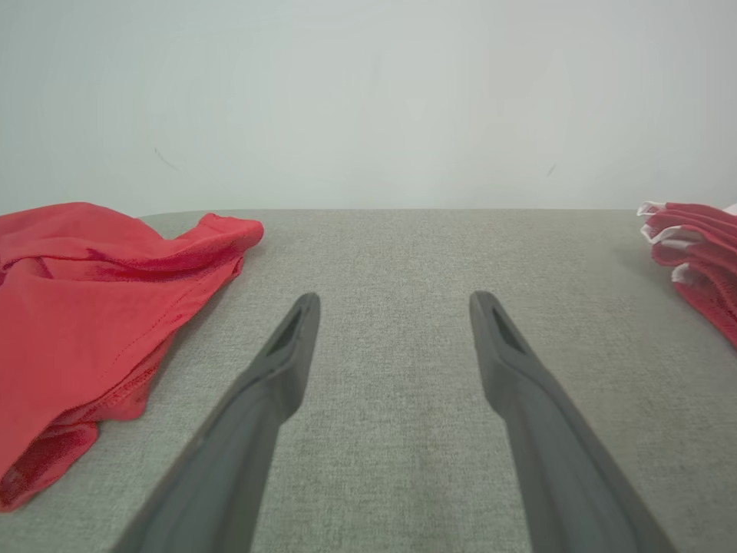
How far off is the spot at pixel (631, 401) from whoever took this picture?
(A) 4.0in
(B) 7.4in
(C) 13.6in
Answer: B
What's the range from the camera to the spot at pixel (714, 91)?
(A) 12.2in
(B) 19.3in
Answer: B
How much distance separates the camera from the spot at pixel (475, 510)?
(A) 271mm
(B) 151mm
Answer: B
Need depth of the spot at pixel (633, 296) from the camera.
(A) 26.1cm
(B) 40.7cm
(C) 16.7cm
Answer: A
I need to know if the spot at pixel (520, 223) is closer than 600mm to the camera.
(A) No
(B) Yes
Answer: B
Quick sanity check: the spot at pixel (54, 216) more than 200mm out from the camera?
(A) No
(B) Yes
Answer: B
